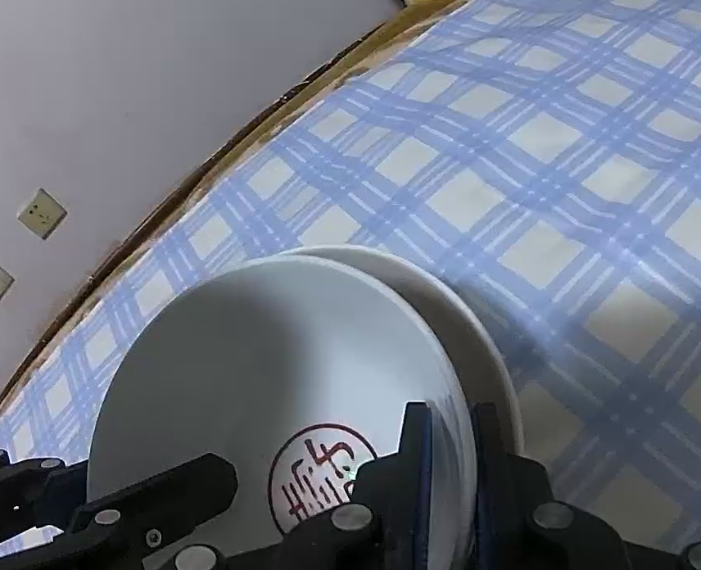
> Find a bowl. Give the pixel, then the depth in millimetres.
<253, 385>, 152 millimetres
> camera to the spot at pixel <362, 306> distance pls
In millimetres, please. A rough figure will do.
125
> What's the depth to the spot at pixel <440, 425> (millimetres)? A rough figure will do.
113
